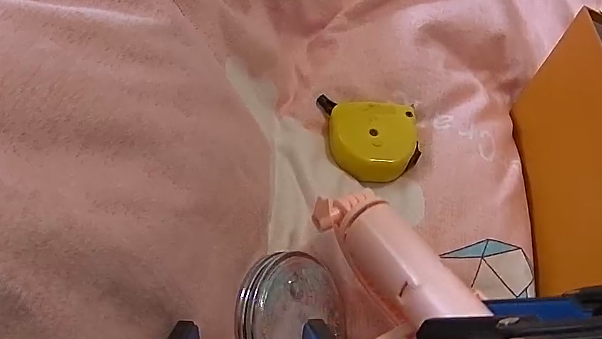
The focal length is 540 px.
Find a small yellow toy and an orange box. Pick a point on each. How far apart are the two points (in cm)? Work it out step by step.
Small yellow toy: at (371, 138), depth ≈ 30.2 cm
Orange box: at (601, 224), depth ≈ 24.2 cm
Offset in the image plane ≈ 12.8 cm
Depth offset = 30.2 - 24.2 = 6.0 cm
Total distance = √(offset in the image plane² + depth offset²) = √(12.8² + 6.0²) = 14.1 cm
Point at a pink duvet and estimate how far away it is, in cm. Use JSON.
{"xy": [31, 124], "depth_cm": 13.2}
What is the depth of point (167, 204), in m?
0.162
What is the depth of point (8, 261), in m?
0.113
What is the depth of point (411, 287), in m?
0.208
